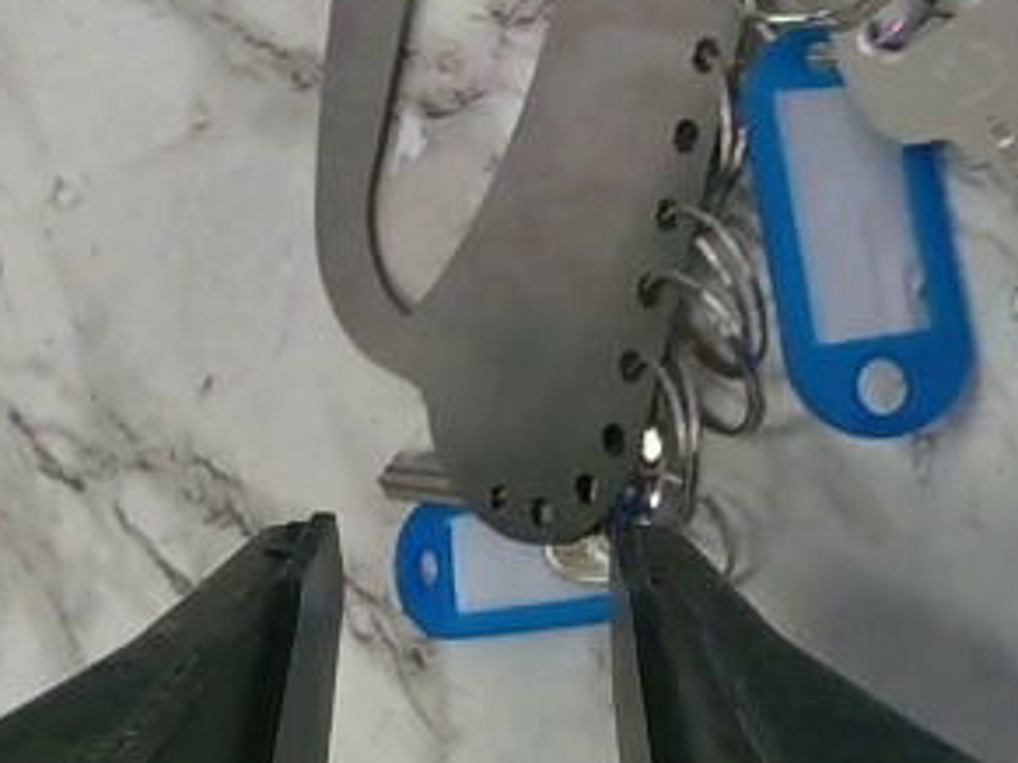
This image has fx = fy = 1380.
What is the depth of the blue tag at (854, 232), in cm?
16.8
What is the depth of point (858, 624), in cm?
16.8
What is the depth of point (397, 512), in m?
0.218
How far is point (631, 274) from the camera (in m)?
0.180
